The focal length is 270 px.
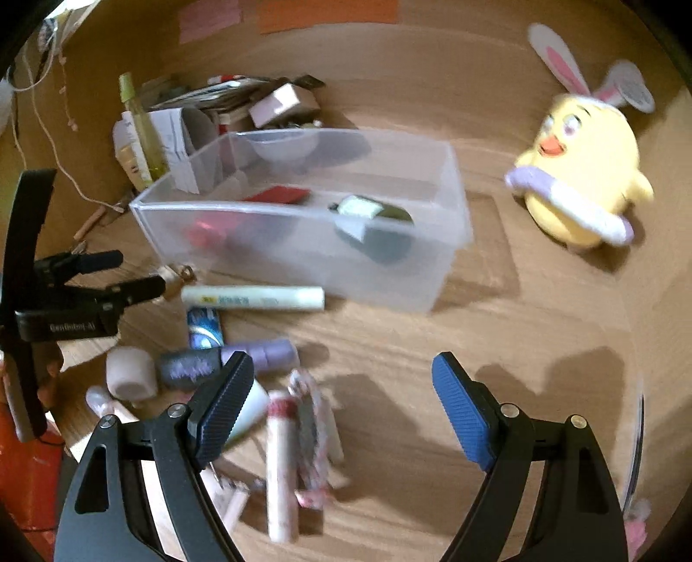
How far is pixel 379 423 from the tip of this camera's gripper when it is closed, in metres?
0.05

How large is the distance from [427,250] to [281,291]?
99 millimetres

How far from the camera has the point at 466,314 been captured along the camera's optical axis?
0.18 m

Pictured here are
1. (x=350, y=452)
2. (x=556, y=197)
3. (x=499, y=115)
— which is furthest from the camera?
(x=499, y=115)

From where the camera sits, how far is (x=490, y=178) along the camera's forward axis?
325mm

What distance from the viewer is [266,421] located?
138 mm

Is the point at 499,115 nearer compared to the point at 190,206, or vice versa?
the point at 190,206

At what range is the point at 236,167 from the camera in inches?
11.66

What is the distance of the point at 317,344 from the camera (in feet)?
0.56

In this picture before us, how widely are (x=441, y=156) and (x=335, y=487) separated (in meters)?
0.28

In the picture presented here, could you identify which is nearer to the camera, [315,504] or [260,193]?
[315,504]

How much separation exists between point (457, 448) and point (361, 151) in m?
0.27

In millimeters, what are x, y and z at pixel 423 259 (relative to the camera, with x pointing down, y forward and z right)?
(-16, 145, 46)

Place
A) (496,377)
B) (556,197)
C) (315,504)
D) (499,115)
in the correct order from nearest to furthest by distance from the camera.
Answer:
(315,504) → (496,377) → (556,197) → (499,115)

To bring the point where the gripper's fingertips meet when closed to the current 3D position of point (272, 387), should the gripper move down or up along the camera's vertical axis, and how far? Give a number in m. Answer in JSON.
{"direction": "down", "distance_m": 0.025}

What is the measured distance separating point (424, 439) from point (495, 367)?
0.07 meters

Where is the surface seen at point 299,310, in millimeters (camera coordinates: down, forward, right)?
(17, 190, -30)

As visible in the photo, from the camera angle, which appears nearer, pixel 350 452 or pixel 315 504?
pixel 315 504

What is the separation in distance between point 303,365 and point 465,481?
122mm

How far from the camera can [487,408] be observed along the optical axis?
0.07 metres

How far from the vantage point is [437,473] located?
4.44 inches

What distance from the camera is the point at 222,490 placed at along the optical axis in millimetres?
106

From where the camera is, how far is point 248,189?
314mm

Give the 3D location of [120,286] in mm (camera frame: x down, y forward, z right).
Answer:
(0, 137, -152)

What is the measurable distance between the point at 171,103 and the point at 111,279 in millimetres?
267

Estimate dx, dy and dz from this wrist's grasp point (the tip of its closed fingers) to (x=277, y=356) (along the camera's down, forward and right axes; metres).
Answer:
(0.004, 0.019, -0.038)

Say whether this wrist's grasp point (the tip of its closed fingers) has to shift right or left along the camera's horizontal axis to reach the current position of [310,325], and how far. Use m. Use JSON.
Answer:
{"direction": "left", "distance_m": 0.022}
